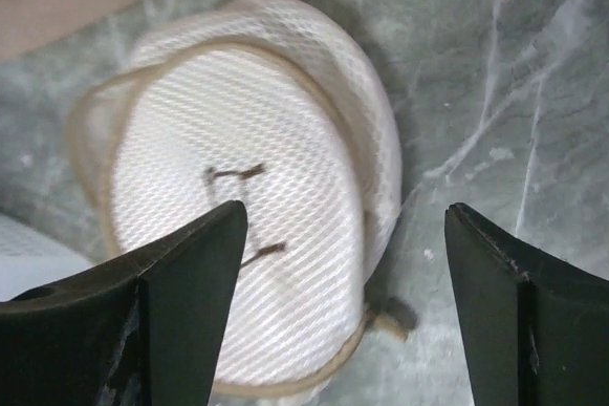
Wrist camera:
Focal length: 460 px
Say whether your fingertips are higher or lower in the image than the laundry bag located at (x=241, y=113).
lower
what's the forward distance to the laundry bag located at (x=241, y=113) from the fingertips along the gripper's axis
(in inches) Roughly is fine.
3
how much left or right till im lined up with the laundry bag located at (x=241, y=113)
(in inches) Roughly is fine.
left: 2
